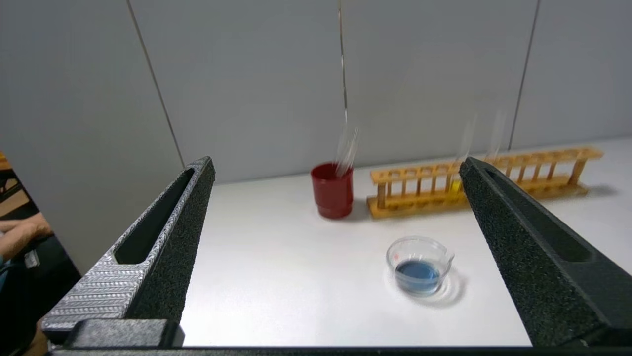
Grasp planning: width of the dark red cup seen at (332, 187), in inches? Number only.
2.9
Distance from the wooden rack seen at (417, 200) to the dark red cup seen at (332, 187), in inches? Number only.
6.6
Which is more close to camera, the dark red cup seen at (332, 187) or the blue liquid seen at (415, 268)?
blue liquid
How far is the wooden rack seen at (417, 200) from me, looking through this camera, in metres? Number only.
0.607
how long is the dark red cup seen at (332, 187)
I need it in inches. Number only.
4.3
